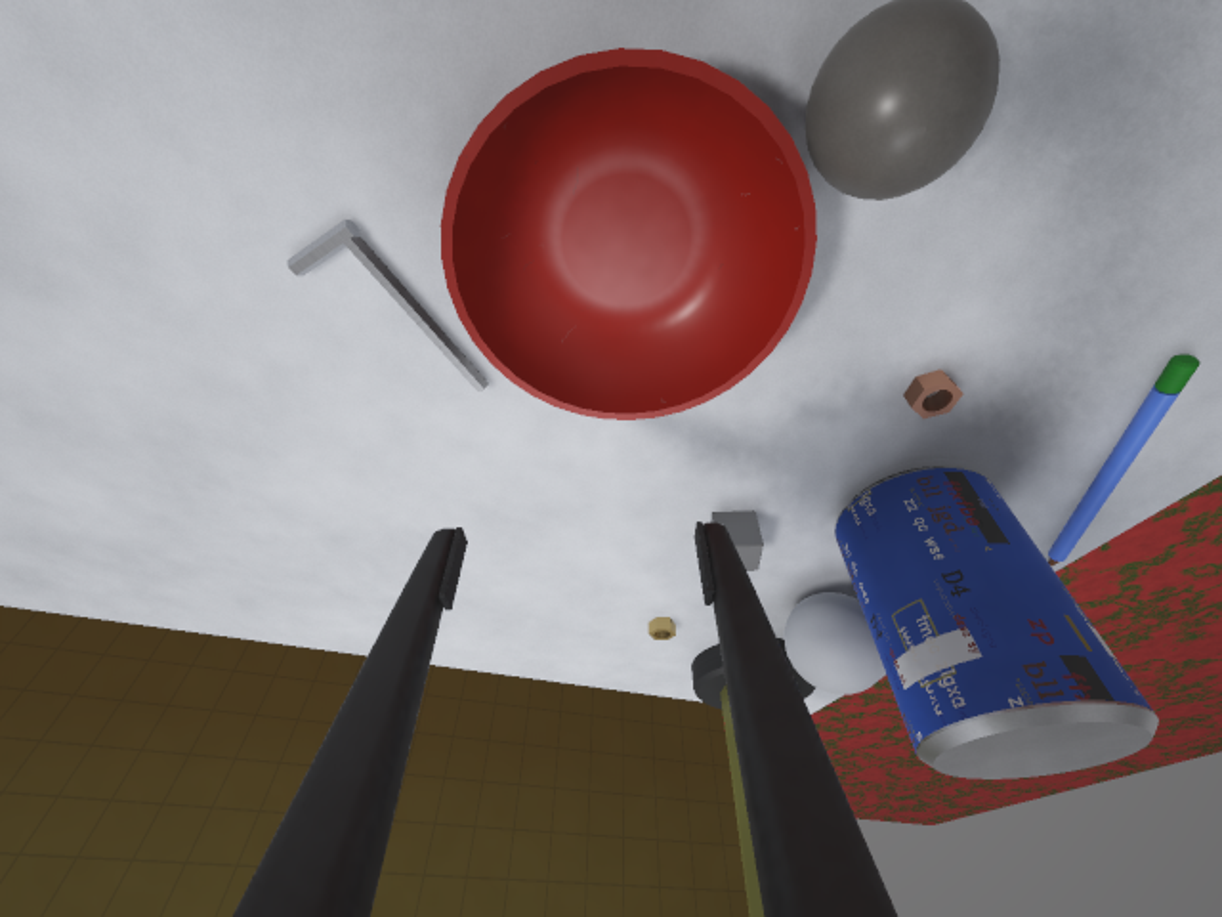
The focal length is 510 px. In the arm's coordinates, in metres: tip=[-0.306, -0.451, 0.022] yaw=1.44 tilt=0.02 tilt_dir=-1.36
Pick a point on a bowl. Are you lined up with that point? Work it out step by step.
Bowl: at (629, 234)
Spot straight below the gripper: (587, 412)
Offset right in the picture ≈ 0.015 m
Offset up in the picture ≈ 0.050 m
Picture right, in the arm's axes = (cos(yaw), sin(yaw)) = (cos(1.44), sin(1.44)) = (0.130, 0.991)
Picture up, in the arm's axes = (-sin(yaw), cos(yaw)) = (-0.991, 0.130)
Move = offset right × picture right + offset up × picture up = 0.015 × (0.130, 0.991) + 0.050 × (-0.991, 0.130) = (-0.048, 0.021) m
Goal = tip + move = (-0.306, -0.451) + (-0.048, 0.021) = (-0.354, -0.430) m
Distance to move = √((-0.048)² + 0.021²) = 0.052 m
Lined up (within 0.02 m)? 0.052 ≥ 0.02, so no
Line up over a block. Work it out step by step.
Block: at (743, 535)
Spot straight below the gripper: (587, 412)
Offset right in the picture ≈ 0.071 m
Offset up in the picture ≈ -0.089 m
Picture right, in the arm's axes = (cos(yaw), sin(yaw)) = (cos(1.44), sin(1.44)) = (0.130, 0.991)
Picture up, in the arm's axes = (-sin(yaw), cos(yaw)) = (-0.991, 0.130)
Move = offset right × picture right + offset up × picture up = 0.071 × (0.130, 0.991) + (-0.089) × (-0.991, 0.130) = (0.097, 0.059) m
Goal = tip + move = (-0.306, -0.451) + (0.097, 0.059) = (-0.209, -0.392) m
Distance to move = √(0.097² + 0.059²) = 0.114 m
Already lined up (within 0.02 m)? 0.114 ≥ 0.02, so no
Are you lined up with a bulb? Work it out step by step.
Bulb: at (833, 644)
Spot straight below the gripper: (587, 412)
Offset right in the picture ≈ 0.125 m
Offset up in the picture ≈ -0.154 m
Picture right, in the arm's axes = (cos(yaw), sin(yaw)) = (cos(1.44), sin(1.44)) = (0.130, 0.991)
Picture up, in the arm's axes = (-sin(yaw), cos(yaw)) = (-0.991, 0.130)
Move = offset right × picture right + offset up × picture up = 0.125 × (0.130, 0.991) + (-0.154) × (-0.991, 0.130) = (0.169, 0.104) m
Goal = tip + move = (-0.306, -0.451) + (0.169, 0.104) = (-0.137, -0.347) m
Distance to move = √(0.169² + 0.104²) = 0.198 m
Lined up (within 0.02 m)? 0.198 ≥ 0.02, so no
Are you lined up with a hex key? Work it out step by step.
Hex key: at (388, 281)
Spot straight below the gripper: (587, 412)
Offset right in the picture ≈ -0.065 m
Offset up in the picture ≈ 0.037 m
Picture right, in the arm's axes = (cos(yaw), sin(yaw)) = (cos(1.44), sin(1.44)) = (0.130, 0.991)
Picture up, in the arm's axes = (-sin(yaw), cos(yaw)) = (-0.991, 0.130)
Move = offset right × picture right + offset up × picture up = -0.065 × (0.130, 0.991) + 0.037 × (-0.991, 0.130) = (-0.045, -0.060) m
Goal = tip + move = (-0.306, -0.451) + (-0.045, -0.060) = (-0.351, -0.511) m
Distance to move = √((-0.045)² + (-0.060)²) = 0.075 m
Lined up (within 0.02 m)? 0.075 ≥ 0.02, so no
